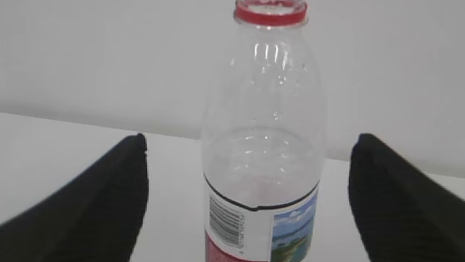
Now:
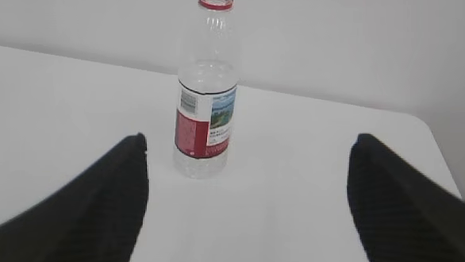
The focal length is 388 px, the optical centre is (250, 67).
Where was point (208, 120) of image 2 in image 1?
[266, 258]
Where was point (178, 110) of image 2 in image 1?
[207, 234]
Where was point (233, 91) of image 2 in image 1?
[314, 196]
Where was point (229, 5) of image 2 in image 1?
[300, 15]
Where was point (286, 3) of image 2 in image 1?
[376, 27]
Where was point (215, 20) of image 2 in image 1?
[272, 48]
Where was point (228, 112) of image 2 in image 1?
[306, 237]
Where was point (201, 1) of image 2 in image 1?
[240, 10]
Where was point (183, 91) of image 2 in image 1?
[214, 201]
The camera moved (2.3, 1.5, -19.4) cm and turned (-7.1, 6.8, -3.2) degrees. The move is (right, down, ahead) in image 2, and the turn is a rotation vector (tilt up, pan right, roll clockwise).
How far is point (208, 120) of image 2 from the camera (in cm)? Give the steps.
Match in image 1: (266, 258)
Lens distortion: small
Corrected for the turn = (266, 258) rotated by (7.1, -6.8, 3.2) degrees = (211, 201)
Disparity in y = 201 - 120 = 81 px
Pixels from centre = 201 - 67 = 134 px
Depth = (focal length × move down - pixels from centre × move ahead) / disparity = (388 × 1.5 - 134 × (-19.4)) / 81 = (582 - (-2599.6)) / 81 = 3181.6 / 81 = 39.3 cm
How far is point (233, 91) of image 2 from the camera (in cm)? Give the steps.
Match in image 1: (314, 196)
Lens distortion: small
Corrected for the turn = (314, 196) rotated by (7.1, -6.8, 3.2) degrees = (260, 145)
Disparity in y = 145 - 91 = 54 px
Pixels from centre = 145 - 67 = 78 px
Depth = (focal length × move down - pixels from centre × move ahead) / disparity = (388 × 1.5 - 78 × (-19.4)) / 54 = (582 - (-1513.2)) / 54 = 2095.2 / 54 = 38.8 cm
